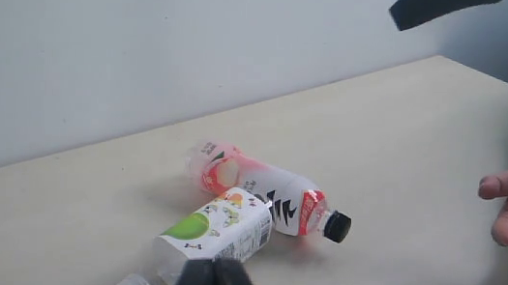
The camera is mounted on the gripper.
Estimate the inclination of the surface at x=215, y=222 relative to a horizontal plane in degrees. 4
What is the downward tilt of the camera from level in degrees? 32
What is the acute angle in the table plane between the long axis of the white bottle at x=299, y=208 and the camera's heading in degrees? 59
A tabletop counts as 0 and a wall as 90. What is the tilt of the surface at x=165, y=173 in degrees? 0
